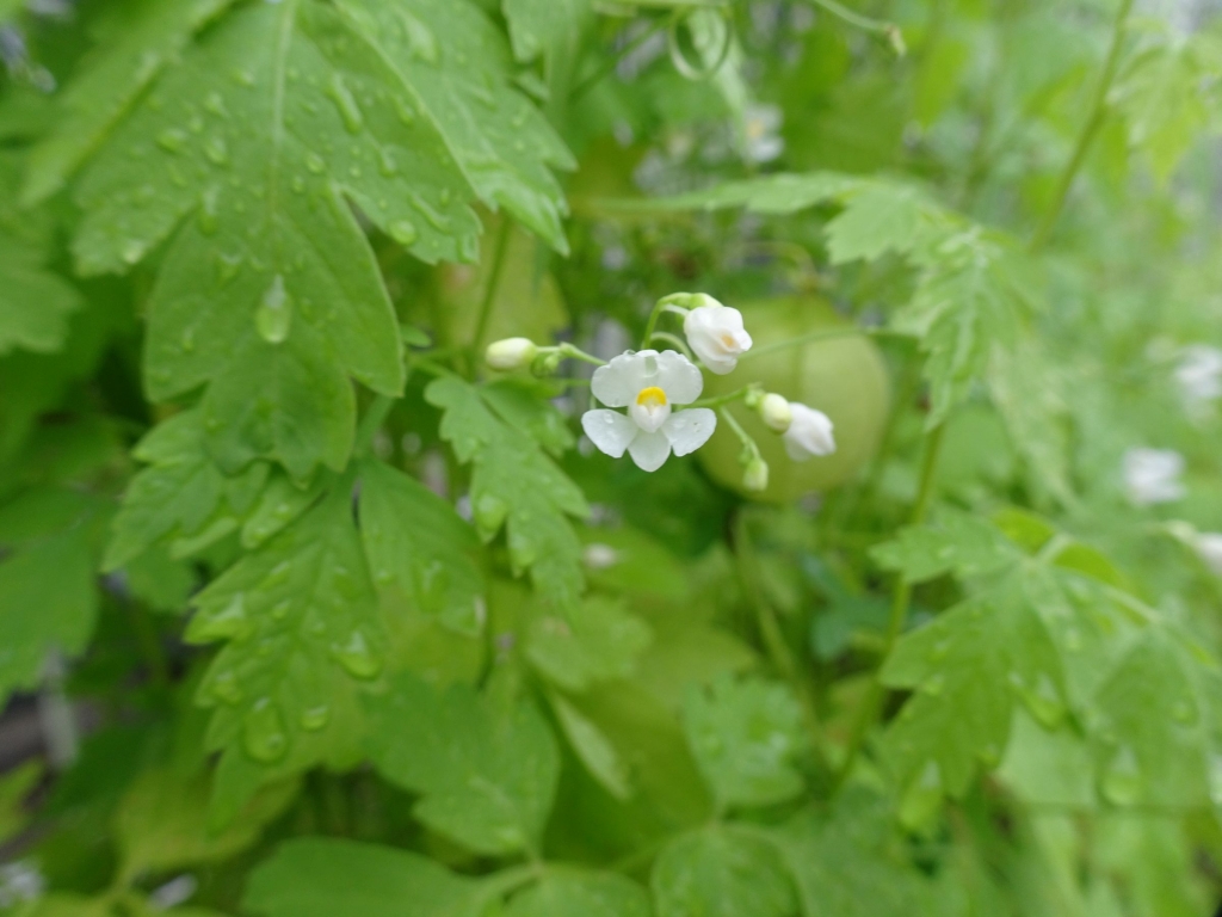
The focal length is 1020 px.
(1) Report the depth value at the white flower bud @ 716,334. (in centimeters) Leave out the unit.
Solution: 7.2
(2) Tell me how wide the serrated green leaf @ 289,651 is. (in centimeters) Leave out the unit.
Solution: 1.5
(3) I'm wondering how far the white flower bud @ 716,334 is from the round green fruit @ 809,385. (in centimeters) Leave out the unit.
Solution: 4.4
